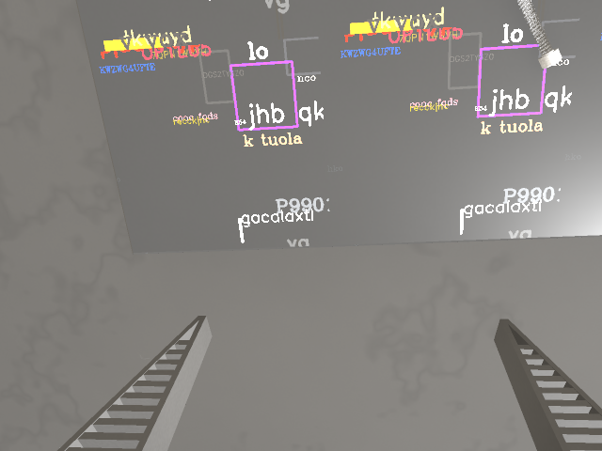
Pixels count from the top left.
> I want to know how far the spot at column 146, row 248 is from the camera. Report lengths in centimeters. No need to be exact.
12 cm.
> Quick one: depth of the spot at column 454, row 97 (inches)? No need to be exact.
4 in from the camera.
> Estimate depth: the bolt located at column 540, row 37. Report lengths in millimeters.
About 85 mm from the camera.
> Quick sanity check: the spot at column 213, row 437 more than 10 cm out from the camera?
yes
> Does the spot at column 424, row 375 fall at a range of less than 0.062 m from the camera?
no
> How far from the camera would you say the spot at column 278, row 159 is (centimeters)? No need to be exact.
I'd say 11 cm.
